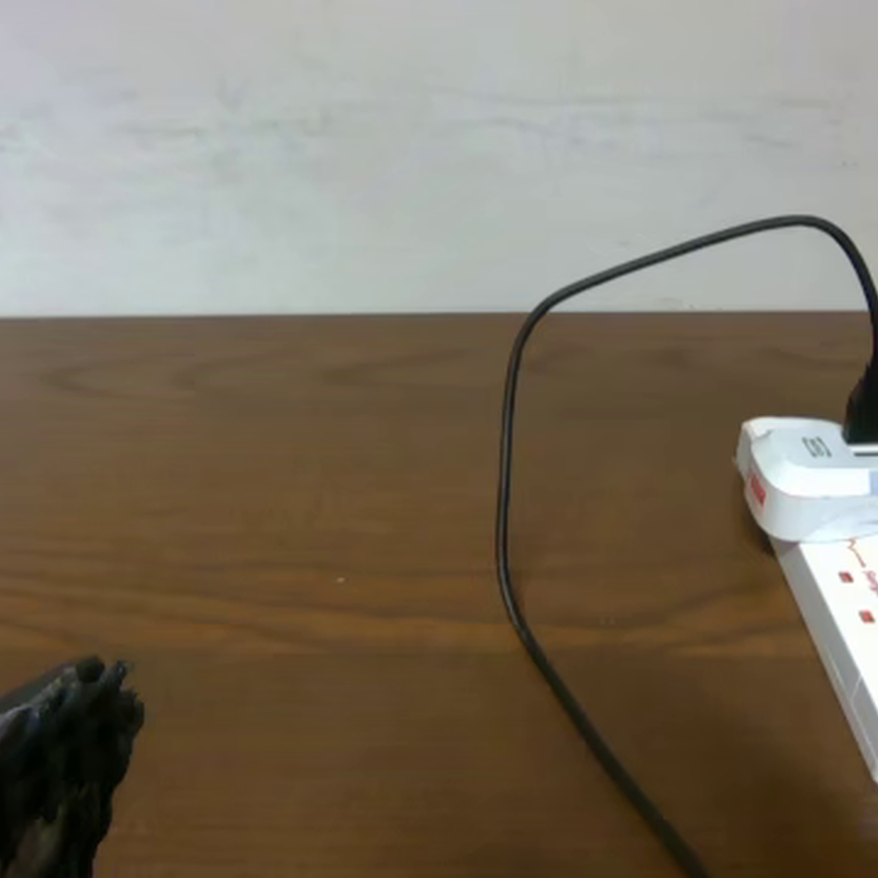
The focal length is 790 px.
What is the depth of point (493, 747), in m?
0.28
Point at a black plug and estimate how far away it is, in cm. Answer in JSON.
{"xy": [867, 413], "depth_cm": 33.6}
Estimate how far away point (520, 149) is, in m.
0.55
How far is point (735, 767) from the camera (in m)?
0.27
